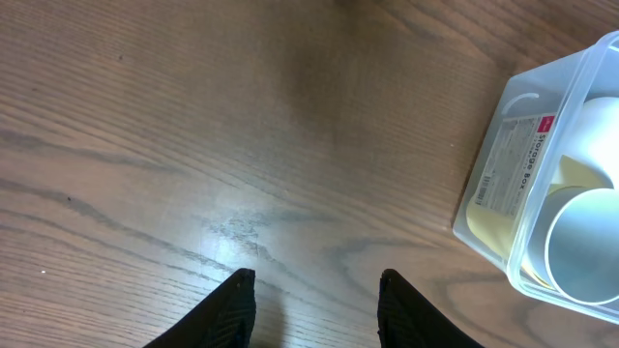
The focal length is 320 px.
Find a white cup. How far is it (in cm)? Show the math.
Position in the image: (573, 249)
Endpoints: (573, 188), (573, 300)
Size in the image = 300 - 188 = 112 px
Physical size ≈ 7.0 cm
Depth = focal length · physical size / size in the image = 320 · 7.0 / 112 = 20.0 cm
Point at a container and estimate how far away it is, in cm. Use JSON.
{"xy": [520, 160], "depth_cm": 21.7}
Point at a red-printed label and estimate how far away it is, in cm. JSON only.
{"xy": [548, 119], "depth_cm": 20.1}
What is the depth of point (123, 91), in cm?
26.2
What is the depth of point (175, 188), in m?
0.28
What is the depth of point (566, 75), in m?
0.20
